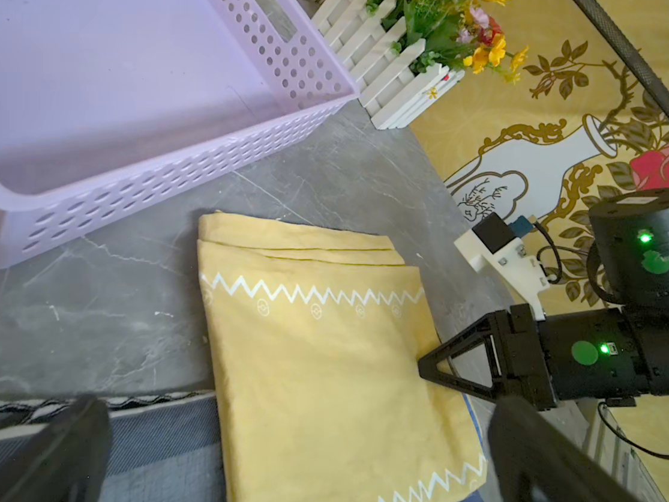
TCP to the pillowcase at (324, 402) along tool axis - 5.0 inches
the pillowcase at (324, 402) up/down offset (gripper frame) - 6.4 inches down
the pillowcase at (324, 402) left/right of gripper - Right
